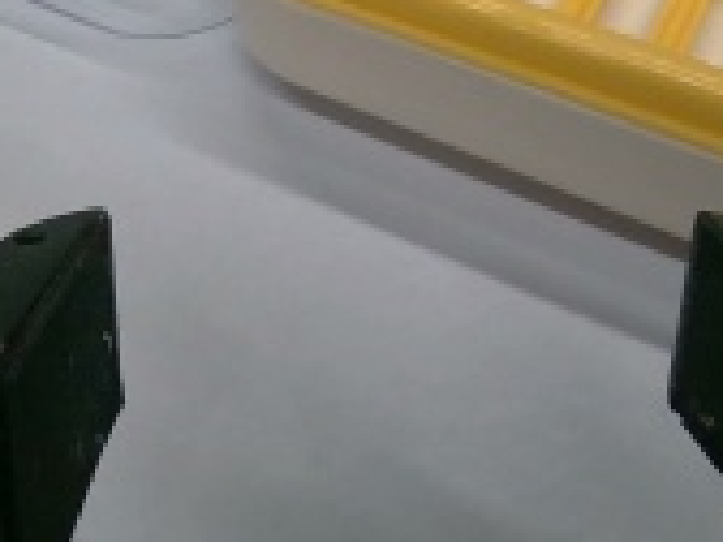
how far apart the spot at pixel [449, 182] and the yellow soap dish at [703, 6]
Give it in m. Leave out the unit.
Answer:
0.062
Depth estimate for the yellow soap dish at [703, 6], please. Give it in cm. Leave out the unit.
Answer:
17.7
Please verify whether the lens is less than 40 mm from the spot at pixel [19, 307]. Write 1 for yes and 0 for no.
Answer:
0
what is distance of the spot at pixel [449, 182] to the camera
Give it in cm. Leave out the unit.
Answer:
16.1
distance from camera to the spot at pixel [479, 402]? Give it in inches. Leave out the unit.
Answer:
5.5
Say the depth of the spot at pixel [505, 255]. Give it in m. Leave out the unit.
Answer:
0.153
